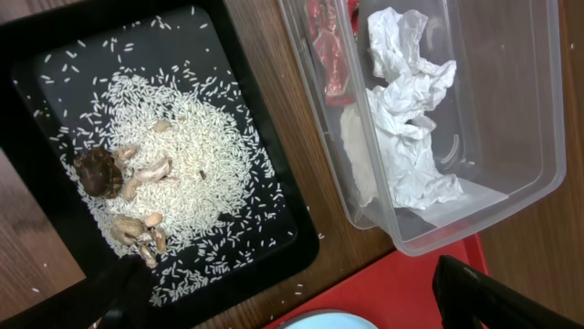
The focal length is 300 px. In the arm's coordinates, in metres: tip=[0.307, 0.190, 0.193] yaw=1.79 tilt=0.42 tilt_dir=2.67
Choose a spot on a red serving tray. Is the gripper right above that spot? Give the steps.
Red serving tray: pixel (386, 295)
Going straight down, the gripper lands at: (234, 171)
Offset right in the picture ~ 0.184 m
Offset up in the picture ~ -0.165 m
Picture right, in the arm's axes = (cos(yaw), sin(yaw)) = (cos(1.79), sin(1.79)) = (-0.217, 0.976)
Picture up, in the arm's axes = (-sin(yaw), cos(yaw)) = (-0.976, -0.217)
Move = offset right * picture right + offset up * picture up = 0.184 * (-0.217, 0.976) + (-0.165) * (-0.976, -0.217) = (0.121, 0.215) m
Target = tip + move = (0.307, 0.190) + (0.121, 0.215) = (0.428, 0.405) m
Distance to move = sqrt(0.121**2 + 0.215**2) = 0.247 m
Lined up (within 0.02 m)? 0.247 >= 0.02, so no
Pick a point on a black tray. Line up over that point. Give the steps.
Black tray: pixel (43, 32)
Going straight down, the gripper lands at: (234, 171)
Offset right in the picture ~ -0.146 m
Offset up in the picture ~ 0.116 m
Picture right, in the arm's axes = (cos(yaw), sin(yaw)) = (cos(1.79), sin(1.79)) = (-0.217, 0.976)
Picture up, in the arm's axes = (-sin(yaw), cos(yaw)) = (-0.976, -0.217)
Move = offset right * picture right + offset up * picture up = -0.146 * (-0.217, 0.976) + 0.116 * (-0.976, -0.217) = (-0.082, -0.168) m
Target = tip + move = (0.307, 0.190) + (-0.082, -0.168) = (0.225, 0.022) m
Distance to move = sqrt((-0.082)**2 + (-0.168)**2) = 0.187 m
Lined up already (within 0.02 m)? 0.187 >= 0.02, so no
